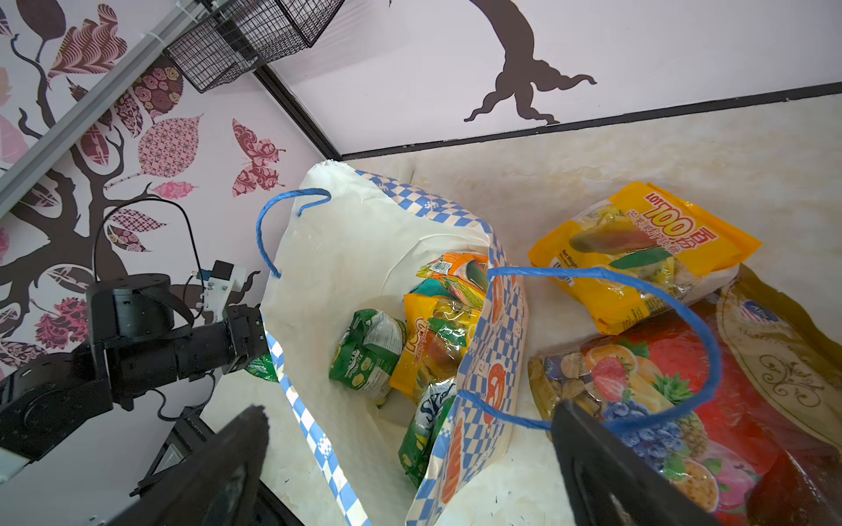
Mirror this picture across its horizontal midline: is the gold-red fruit packet at pixel (683, 387) now left or right of centre? Return JSON.
Answer:
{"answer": "right"}
Which side should I shove the yellow packet at pixel (638, 254) from, left or right, so it slides out of the frame across the closer side edge? Return JSON.
Answer:
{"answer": "left"}
Suppose the robot wants the yellow packet at pixel (638, 254) dead centre in its view. Should it rotate the camera right or left? Return JSON.
Answer:
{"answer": "right"}
